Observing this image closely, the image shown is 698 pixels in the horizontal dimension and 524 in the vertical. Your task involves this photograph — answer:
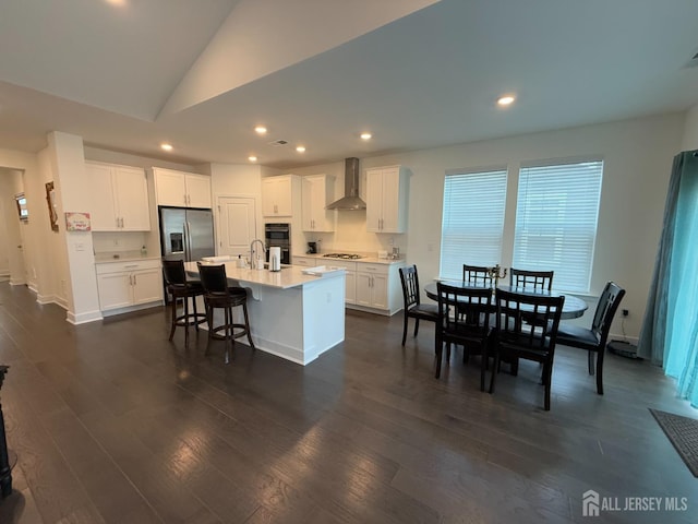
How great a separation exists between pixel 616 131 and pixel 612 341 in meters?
2.60

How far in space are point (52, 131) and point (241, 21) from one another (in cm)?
345

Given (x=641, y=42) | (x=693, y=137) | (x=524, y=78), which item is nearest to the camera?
(x=641, y=42)

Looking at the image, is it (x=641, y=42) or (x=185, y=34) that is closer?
(x=641, y=42)

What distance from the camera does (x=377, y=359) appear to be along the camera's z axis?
3178mm

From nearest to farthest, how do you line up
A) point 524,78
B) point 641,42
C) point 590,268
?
point 641,42 → point 524,78 → point 590,268

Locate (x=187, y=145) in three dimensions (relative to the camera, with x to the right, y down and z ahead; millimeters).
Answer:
(-2631, -1887, 4594)

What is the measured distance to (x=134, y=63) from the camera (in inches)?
115

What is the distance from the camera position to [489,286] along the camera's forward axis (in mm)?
3369

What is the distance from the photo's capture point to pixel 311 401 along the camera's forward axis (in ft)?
7.89

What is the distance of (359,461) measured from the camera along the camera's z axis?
1.79 meters

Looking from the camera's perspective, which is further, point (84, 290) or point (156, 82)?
point (84, 290)

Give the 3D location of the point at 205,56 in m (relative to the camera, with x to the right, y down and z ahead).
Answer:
(-1.49, -2.14, 2.94)

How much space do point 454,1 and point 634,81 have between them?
2124 mm

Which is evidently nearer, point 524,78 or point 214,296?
point 524,78

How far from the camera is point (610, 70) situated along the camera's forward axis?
2.36m

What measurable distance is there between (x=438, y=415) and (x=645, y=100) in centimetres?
375

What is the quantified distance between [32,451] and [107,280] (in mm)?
3460

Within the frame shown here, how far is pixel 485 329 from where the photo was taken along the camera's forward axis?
8.36ft

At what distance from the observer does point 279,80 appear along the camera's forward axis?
2.53m

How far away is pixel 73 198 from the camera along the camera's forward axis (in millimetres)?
4184

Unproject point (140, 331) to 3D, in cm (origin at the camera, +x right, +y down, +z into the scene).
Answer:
(-293, 97, 397)

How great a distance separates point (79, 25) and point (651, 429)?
5705 millimetres
